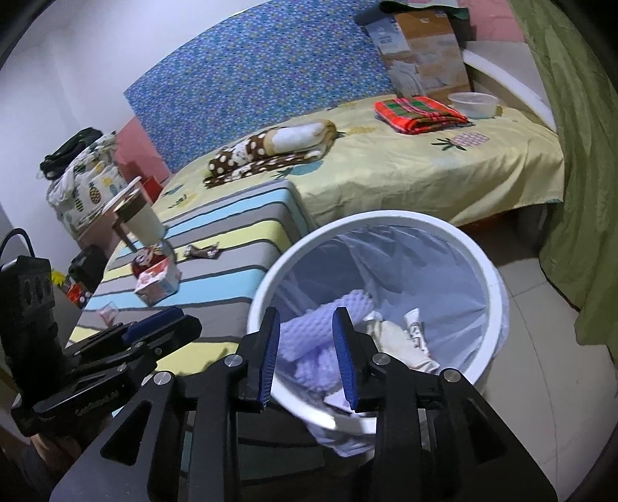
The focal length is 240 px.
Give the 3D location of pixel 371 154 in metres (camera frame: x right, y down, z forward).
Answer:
(0.191, -0.283, 0.596)

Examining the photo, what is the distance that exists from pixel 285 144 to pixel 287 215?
41.8 cm

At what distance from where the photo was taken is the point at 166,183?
1496 millimetres

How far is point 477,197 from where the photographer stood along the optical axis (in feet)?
1.553

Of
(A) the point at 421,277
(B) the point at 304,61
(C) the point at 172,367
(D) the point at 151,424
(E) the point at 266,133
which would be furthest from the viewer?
(B) the point at 304,61

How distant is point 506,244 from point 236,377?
104.8 centimetres

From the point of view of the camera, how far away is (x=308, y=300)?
30.9cm

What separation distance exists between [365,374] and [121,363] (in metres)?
0.131

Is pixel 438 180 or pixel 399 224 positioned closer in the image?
pixel 399 224

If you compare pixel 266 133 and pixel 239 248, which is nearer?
pixel 239 248

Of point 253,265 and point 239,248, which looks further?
point 239,248

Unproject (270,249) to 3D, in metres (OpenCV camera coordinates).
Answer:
(-0.044, -0.010, 0.328)

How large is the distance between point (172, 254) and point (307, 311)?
0.909ft

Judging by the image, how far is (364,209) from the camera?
0.555 m

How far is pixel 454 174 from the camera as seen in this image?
45.7 cm

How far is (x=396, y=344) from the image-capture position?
8.84 inches

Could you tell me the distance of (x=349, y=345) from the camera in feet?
0.288

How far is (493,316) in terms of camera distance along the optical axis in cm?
13.8

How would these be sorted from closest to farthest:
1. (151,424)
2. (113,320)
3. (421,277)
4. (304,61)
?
(151,424)
(421,277)
(113,320)
(304,61)

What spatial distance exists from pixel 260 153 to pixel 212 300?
2.064 feet

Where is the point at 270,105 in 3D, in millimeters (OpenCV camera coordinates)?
(-191, -918, 1226)

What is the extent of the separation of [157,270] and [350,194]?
1.447 ft

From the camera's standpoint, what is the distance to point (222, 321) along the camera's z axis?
252 millimetres
